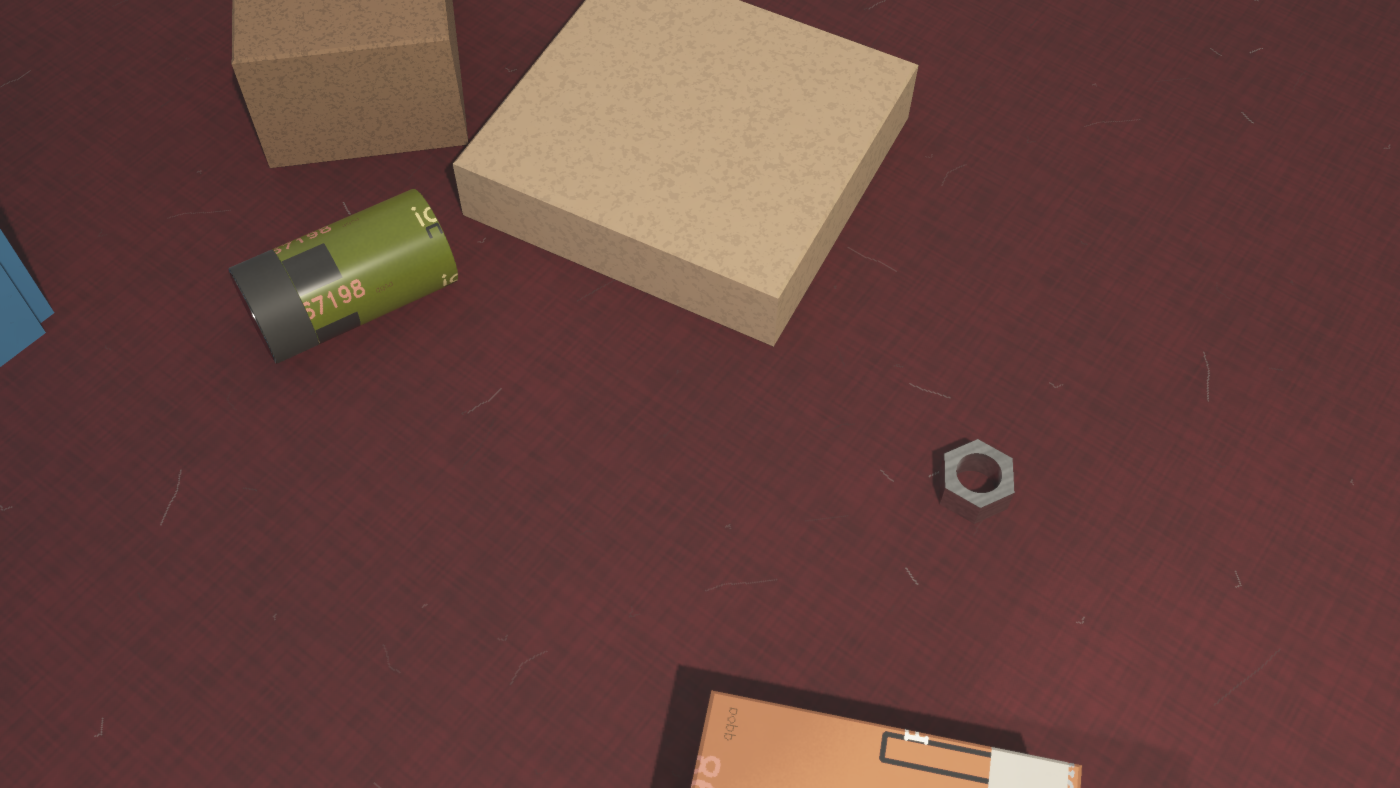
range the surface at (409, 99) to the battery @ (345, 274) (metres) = 0.061
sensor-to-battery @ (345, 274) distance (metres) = 0.338
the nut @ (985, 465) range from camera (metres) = 0.334
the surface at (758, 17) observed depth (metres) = 0.389
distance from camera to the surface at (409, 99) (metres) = 0.373
